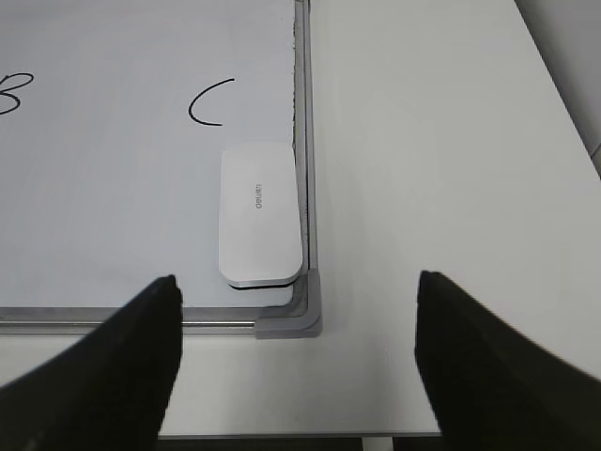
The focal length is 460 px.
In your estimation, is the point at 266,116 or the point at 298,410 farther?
the point at 266,116

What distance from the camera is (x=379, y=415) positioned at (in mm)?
293

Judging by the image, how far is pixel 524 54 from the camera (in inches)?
20.30

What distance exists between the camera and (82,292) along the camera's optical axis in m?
0.333

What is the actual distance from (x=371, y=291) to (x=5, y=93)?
40.1 cm

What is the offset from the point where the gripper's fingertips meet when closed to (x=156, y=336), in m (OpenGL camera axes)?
(-0.030, -0.002, 0.022)

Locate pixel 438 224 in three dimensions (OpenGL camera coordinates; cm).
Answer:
(11.2, -1.3, -38.2)

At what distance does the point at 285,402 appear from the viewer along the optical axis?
0.298 m

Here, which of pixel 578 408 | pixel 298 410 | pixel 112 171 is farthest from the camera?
pixel 112 171

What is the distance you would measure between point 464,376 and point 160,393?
2.55 inches

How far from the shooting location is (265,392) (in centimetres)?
30.2

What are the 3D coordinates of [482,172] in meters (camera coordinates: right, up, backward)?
(0.161, 0.032, -0.415)

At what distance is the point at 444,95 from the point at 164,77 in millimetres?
287

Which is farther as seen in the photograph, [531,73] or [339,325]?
[531,73]

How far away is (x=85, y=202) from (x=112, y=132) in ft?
0.267

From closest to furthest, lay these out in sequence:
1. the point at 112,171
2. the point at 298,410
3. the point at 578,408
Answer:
the point at 578,408 → the point at 298,410 → the point at 112,171

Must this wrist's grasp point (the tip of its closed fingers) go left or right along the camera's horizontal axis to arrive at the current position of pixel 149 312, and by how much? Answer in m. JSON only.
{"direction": "left", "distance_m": 0.031}

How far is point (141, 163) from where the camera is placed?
0.407 metres

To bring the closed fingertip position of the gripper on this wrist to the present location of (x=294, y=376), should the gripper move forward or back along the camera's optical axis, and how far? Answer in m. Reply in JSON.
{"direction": "forward", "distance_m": 0.187}

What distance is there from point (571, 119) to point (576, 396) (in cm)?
51.0

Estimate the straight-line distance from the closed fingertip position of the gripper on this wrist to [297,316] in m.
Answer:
0.205

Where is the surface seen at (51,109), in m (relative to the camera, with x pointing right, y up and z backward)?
(-0.240, 0.095, -0.444)

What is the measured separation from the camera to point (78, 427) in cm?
6.6

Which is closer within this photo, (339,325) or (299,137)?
(339,325)

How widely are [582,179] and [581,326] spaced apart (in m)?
0.146

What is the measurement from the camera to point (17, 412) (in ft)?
0.211

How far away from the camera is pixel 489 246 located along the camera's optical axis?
36.9 cm
